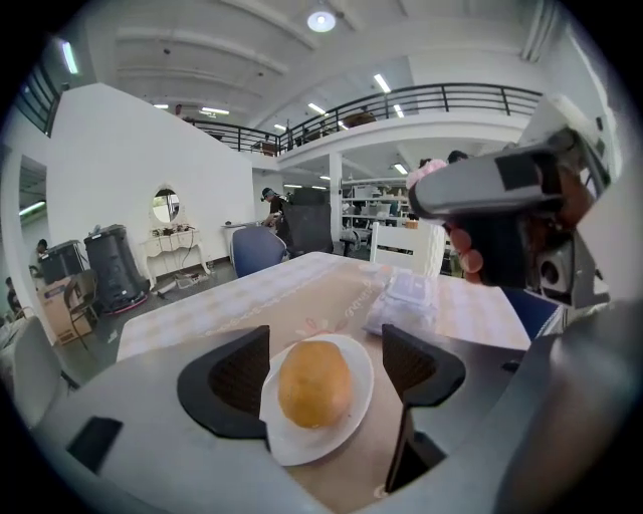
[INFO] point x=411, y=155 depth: 340.2 cm
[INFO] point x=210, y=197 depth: 216.4 cm
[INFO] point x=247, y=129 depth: 342.9 cm
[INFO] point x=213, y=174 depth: 212.1 cm
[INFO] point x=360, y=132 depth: 266.5 cm
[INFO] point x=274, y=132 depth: 566.5 cm
